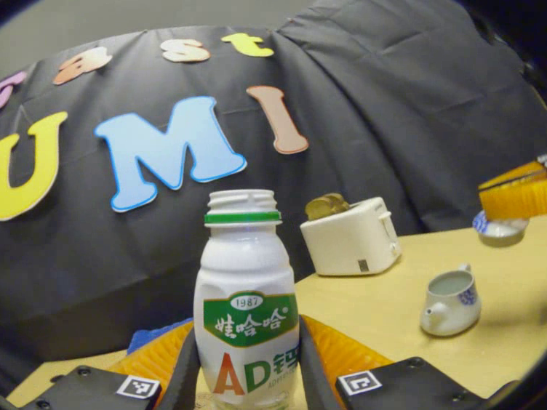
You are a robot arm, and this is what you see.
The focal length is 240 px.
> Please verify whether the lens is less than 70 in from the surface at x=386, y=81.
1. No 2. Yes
2.
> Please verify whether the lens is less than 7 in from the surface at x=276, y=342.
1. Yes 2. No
1.
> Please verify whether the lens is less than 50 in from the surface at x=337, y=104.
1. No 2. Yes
2.
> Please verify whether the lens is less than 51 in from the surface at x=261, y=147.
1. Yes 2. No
1.
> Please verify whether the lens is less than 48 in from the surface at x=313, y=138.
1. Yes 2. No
1.
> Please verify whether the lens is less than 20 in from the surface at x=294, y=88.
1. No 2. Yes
1.
